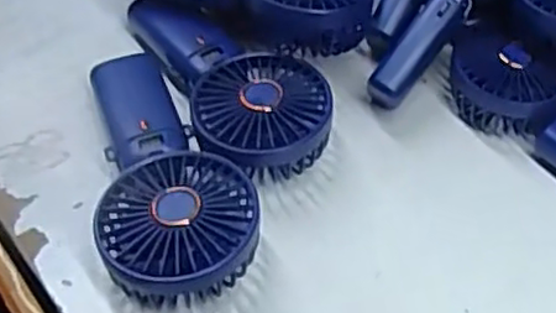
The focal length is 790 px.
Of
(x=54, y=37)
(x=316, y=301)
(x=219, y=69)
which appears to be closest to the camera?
(x=316, y=301)

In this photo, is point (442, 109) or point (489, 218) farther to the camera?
point (442, 109)

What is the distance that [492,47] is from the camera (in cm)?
54.6

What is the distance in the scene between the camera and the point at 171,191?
18.42 inches

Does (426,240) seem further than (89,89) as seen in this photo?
No

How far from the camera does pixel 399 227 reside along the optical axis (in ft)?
1.683

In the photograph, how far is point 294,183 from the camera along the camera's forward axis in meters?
0.523

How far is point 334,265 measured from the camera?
1.626ft

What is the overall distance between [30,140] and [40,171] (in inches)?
1.06

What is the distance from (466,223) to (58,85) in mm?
295

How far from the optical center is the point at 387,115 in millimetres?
565

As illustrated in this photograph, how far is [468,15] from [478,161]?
4.32 inches

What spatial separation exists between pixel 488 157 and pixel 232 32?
0.198 meters

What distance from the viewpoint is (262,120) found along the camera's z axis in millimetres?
513

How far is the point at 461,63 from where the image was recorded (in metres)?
0.532

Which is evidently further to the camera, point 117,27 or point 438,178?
point 117,27

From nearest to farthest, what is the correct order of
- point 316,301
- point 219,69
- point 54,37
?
point 316,301 < point 219,69 < point 54,37

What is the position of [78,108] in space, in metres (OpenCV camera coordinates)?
(-0.133, -0.034, 0.570)

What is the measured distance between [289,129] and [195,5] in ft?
0.389

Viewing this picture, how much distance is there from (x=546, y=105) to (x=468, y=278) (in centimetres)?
12.8

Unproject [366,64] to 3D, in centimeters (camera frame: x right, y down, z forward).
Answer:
(6.6, -6.8, 58.9)

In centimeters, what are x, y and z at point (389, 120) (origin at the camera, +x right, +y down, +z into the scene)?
(7.9, -2.5, 56.2)

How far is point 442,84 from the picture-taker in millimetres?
578
